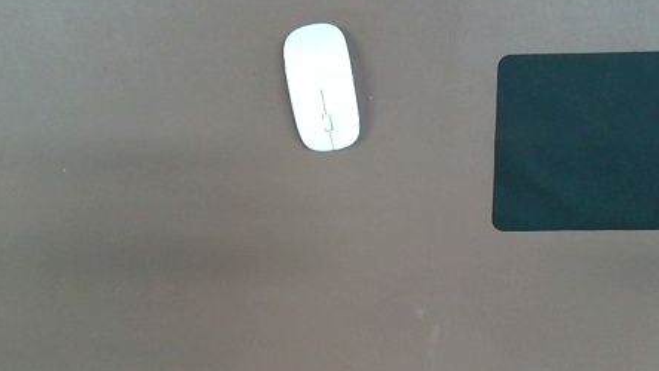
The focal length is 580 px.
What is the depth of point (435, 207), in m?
0.544
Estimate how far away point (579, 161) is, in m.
0.523
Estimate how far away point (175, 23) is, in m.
0.515
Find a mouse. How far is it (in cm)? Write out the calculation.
Position in the image: (318, 67)
Edges: (310, 24), (331, 150)
Span in pixels = √((331 - 310)² + (150 - 24)²) = 128 px
Real span ≈ 11.3 cm
Depth = focal length × real span / span in pixels = 580 × 11.3 / 128 = 51.2 cm
